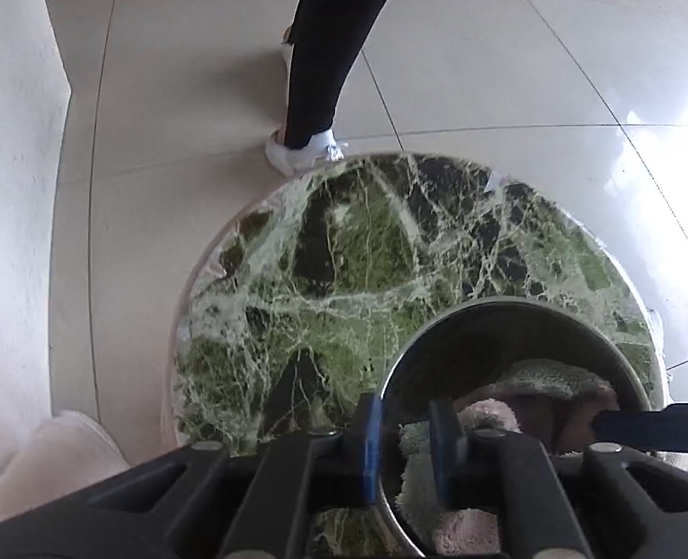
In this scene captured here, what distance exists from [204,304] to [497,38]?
1333 millimetres

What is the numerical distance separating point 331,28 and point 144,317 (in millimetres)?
551

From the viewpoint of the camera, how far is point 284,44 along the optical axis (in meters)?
1.183

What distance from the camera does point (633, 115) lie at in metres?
1.234

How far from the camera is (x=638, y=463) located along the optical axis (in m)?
0.081

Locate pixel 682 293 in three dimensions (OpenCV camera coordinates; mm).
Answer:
(731, 30, 970)

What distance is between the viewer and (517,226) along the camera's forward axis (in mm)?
333

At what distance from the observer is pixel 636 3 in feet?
5.238

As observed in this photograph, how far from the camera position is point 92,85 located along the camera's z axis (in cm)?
105.8

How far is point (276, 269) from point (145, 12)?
125.8cm

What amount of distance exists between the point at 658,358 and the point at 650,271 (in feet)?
2.707

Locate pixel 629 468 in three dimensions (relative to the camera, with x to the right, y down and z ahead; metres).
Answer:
(0.052, 0.035, 0.081)

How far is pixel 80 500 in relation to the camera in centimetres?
7.7

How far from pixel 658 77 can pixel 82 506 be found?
1790 millimetres

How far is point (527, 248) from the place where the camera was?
1.071 feet

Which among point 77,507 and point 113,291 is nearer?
point 77,507

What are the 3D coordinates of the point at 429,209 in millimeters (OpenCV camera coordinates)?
(54, -45, 331)

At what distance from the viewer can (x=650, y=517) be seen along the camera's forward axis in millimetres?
63

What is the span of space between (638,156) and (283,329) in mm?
1217

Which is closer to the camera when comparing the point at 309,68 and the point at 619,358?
the point at 619,358

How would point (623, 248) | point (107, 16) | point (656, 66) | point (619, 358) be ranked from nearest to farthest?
point (619, 358)
point (623, 248)
point (107, 16)
point (656, 66)

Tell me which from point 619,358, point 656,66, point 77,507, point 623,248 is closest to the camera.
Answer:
point 77,507
